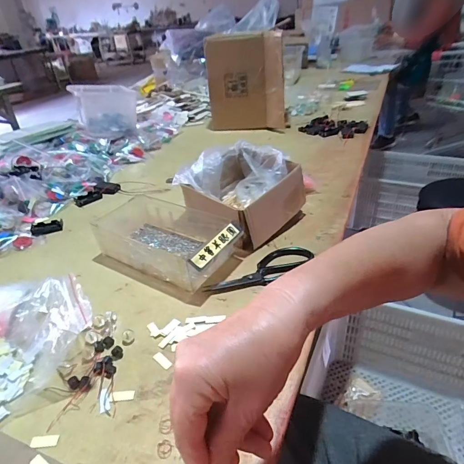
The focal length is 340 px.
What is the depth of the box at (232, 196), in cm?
67.0
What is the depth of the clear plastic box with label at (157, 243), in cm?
59.9
